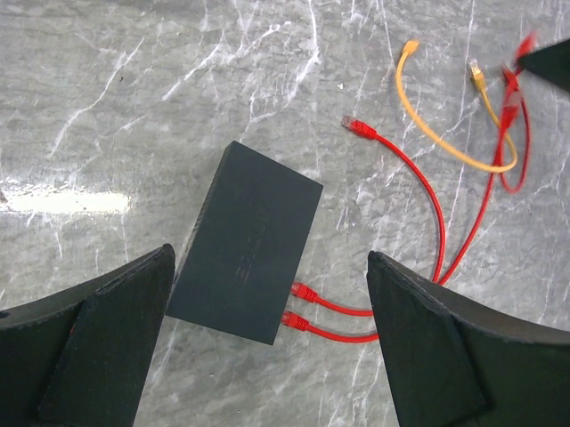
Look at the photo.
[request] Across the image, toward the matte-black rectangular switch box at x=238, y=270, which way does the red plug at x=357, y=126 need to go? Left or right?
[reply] left
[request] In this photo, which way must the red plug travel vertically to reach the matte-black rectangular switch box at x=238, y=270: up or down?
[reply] down
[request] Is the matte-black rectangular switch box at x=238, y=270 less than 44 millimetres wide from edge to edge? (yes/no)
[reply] no
